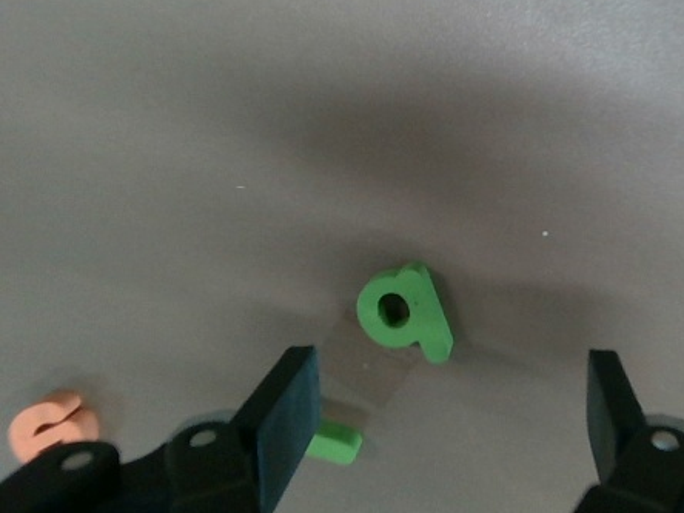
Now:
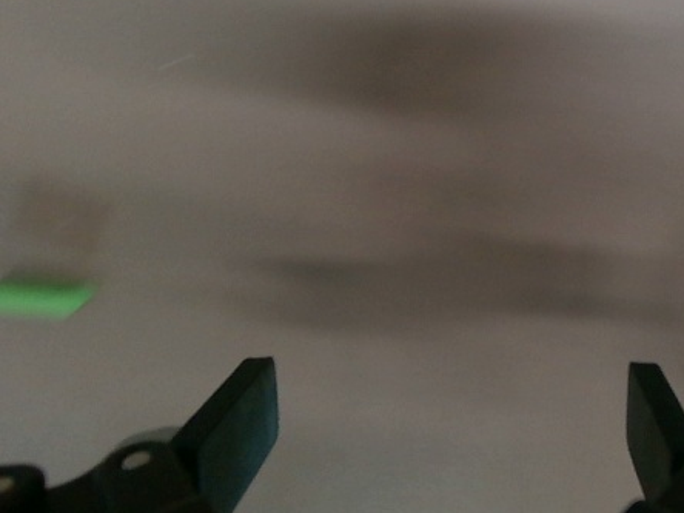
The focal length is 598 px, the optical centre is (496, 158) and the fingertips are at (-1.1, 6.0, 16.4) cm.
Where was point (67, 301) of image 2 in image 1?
[350, 446]
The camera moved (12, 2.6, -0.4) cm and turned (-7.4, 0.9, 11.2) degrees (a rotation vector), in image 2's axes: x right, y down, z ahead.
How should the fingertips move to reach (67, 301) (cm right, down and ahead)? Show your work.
Same point in image 1: (350, 446)
Lens distortion: small
Without the rotation = (350, 446) rotated by (7.4, -0.9, -11.2) degrees = (397, 379)
Parallax in x = 397 - 67 = 330 px
Pixels from centre = 397 - 496 = -99 px
Depth = (focal length × move right - pixels from centre × move ahead) / parallax = (598 × 12 - (-99) × (-0.4)) / 330 = (7176 - 39.6) / 330 = 7136.4 / 330 = 21.6 cm
Right of the camera ≈ -15.7 cm
Down from the camera ≈ 5.2 cm
Offset = (right, down, depth) - fingertips = (-15.7, 5.2, 21.6) - (-1.1, 6.0, 16.4) = (-14.6, -0.8, 5.2) cm
Would closing now pinch that exact spot? no
